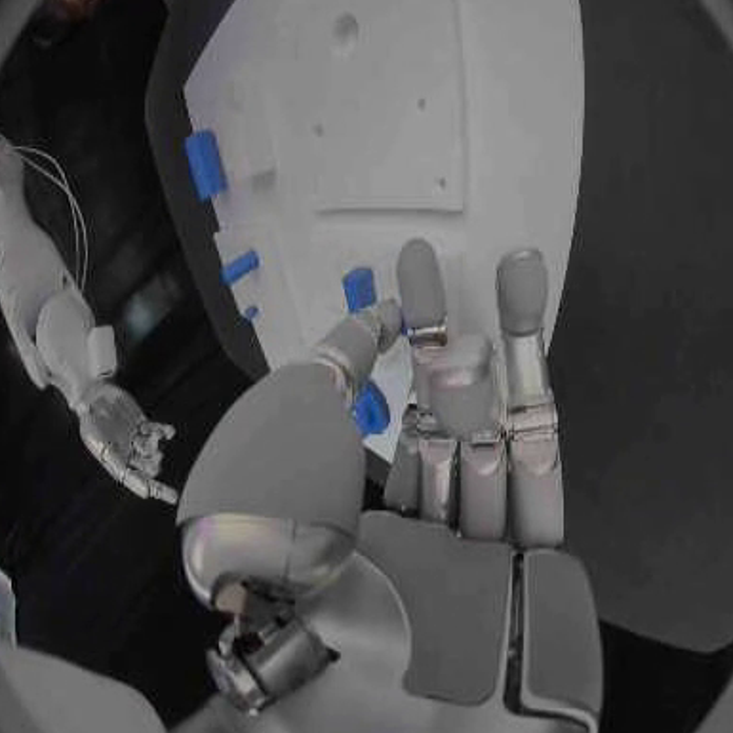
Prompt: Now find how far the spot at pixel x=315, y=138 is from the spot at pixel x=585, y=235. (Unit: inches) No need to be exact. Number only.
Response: 6

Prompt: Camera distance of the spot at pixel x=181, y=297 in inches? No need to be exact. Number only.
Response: 46

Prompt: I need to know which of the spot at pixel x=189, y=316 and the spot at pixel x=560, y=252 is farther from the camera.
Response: spot at pixel x=189, y=316

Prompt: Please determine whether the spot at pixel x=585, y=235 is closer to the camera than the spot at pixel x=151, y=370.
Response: Yes

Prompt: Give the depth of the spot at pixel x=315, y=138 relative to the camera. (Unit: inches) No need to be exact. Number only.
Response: 5

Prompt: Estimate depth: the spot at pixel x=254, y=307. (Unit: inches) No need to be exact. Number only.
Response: 12

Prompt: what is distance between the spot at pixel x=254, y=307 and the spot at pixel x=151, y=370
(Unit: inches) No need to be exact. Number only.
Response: 52

